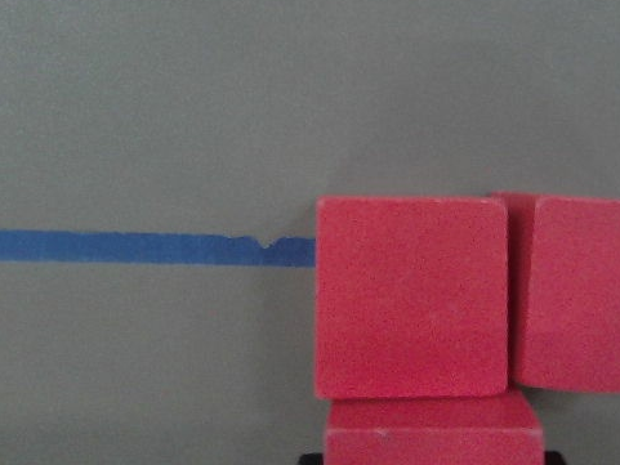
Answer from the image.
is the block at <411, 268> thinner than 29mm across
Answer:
nope
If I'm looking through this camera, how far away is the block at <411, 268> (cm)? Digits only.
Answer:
15.8
